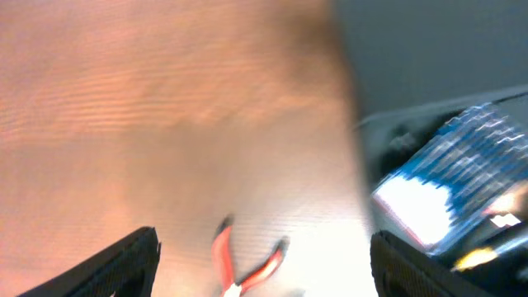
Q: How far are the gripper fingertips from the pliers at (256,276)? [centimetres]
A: 25.5 cm
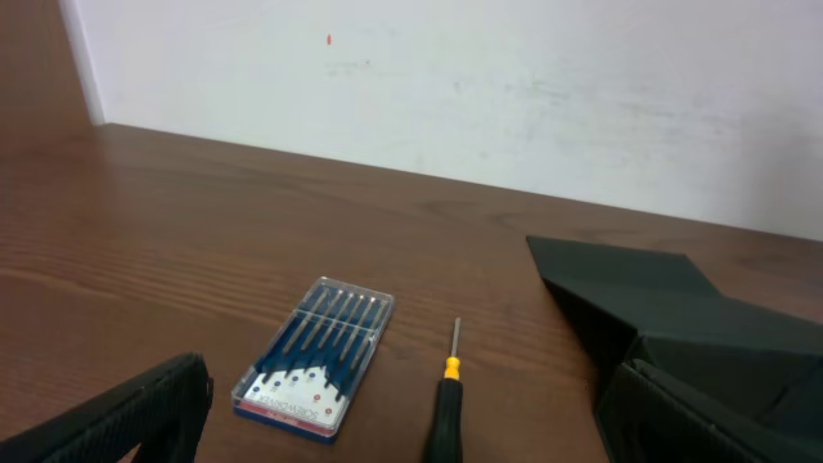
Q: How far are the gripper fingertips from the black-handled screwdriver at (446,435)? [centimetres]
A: 18.3 cm
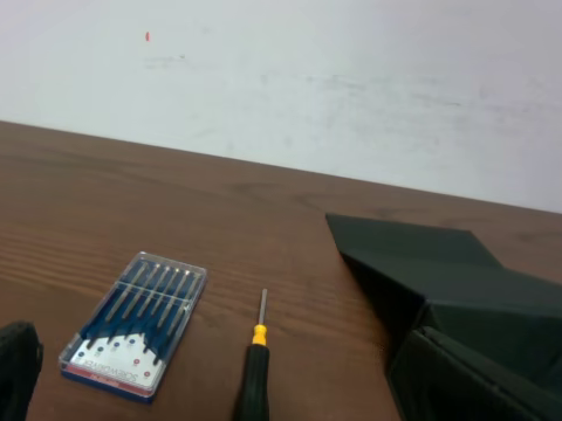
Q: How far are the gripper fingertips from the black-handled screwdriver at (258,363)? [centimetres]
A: 19.8 cm
